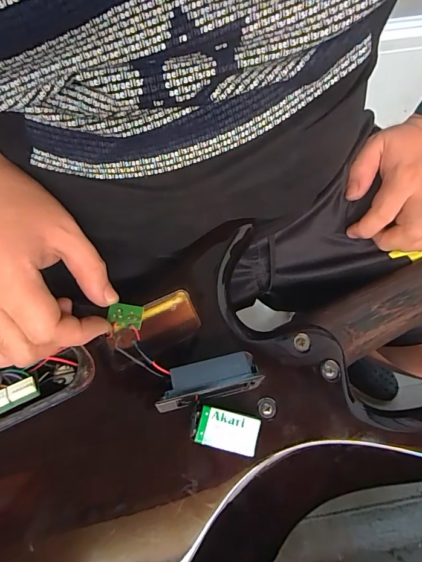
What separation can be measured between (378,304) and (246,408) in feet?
0.54

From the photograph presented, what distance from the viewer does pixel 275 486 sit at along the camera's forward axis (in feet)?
0.91

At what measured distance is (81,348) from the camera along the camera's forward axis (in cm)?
28.4

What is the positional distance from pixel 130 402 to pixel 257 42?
0.46m

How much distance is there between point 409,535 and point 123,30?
99.9cm

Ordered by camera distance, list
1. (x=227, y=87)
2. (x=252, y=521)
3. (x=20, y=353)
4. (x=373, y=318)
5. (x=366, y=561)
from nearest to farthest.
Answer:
(x=227, y=87) → (x=20, y=353) → (x=252, y=521) → (x=373, y=318) → (x=366, y=561)

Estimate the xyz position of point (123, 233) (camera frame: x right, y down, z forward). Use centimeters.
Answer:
(-7.1, -3.8, 29.5)

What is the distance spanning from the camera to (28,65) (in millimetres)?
201

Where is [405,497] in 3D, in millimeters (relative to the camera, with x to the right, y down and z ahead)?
(429, 477, 801)

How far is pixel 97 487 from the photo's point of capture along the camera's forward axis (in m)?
0.44

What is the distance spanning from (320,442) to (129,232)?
0.22 metres

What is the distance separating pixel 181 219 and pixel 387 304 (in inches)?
8.37

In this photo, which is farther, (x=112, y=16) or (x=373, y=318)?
(x=373, y=318)

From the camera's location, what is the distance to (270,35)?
202 mm

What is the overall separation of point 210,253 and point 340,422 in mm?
173

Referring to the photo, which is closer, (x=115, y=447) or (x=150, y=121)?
(x=150, y=121)

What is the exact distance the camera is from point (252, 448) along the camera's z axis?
26.1 cm

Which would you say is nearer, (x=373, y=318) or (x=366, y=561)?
(x=373, y=318)

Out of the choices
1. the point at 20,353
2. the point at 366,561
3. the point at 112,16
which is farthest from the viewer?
the point at 366,561

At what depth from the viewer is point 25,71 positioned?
206 millimetres

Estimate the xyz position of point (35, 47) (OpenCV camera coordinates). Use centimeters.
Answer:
(-9.1, -12.2, 19.0)

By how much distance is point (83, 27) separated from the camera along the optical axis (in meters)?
0.19

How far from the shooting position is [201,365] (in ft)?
0.85
